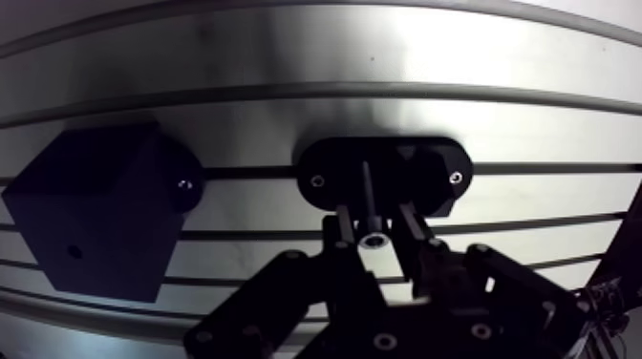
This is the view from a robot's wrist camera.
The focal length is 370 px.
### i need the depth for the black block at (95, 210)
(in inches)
6 inches.

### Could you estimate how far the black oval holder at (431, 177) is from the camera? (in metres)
0.19 metres.

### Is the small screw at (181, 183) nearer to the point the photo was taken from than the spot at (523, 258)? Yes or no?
Yes.

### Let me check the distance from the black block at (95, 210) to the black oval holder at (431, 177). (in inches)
7 inches.

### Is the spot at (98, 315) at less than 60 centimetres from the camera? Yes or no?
Yes.

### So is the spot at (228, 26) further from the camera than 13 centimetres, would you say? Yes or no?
Yes.

